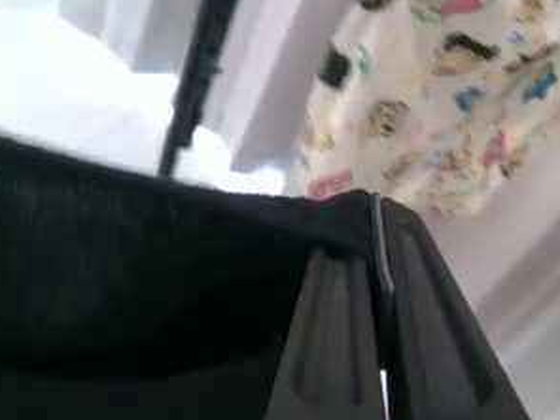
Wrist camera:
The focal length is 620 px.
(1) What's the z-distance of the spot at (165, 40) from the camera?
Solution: 1.560 m, roughly.
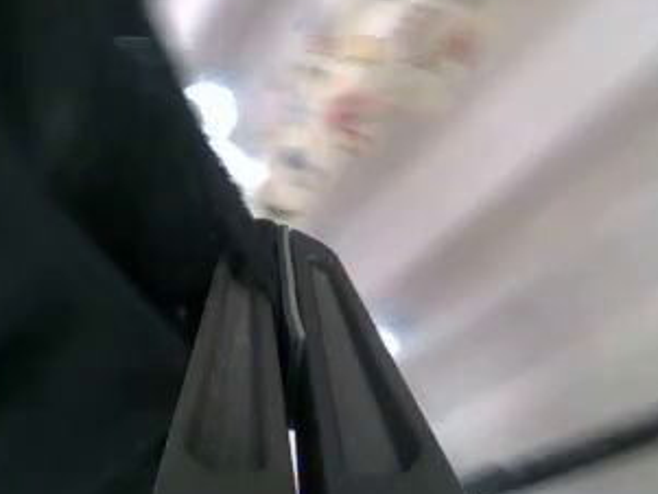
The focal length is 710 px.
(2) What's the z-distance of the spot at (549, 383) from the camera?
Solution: 1.269 m, roughly.
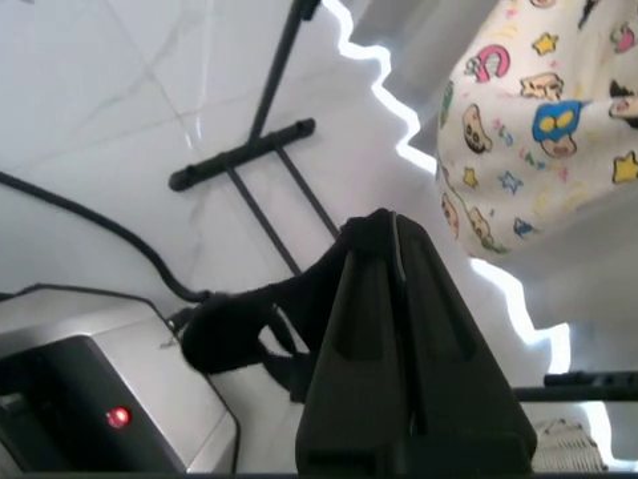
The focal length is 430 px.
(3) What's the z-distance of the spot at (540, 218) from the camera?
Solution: 0.366 m, roughly.
